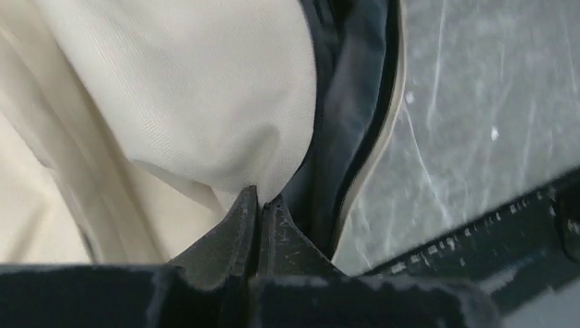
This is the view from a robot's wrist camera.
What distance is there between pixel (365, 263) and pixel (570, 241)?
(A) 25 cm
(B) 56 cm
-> (A) 25 cm
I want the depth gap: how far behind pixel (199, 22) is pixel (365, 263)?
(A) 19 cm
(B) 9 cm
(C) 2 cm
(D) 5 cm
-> (A) 19 cm
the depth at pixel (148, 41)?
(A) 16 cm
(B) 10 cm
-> (A) 16 cm
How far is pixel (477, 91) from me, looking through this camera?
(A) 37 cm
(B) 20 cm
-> (A) 37 cm
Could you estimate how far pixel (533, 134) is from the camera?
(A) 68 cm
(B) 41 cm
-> (B) 41 cm
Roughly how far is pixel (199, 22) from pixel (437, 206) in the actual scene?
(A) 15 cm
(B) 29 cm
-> (B) 29 cm
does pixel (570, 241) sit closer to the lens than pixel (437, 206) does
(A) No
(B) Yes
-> (A) No
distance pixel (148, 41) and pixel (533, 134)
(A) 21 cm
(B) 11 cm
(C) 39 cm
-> (C) 39 cm
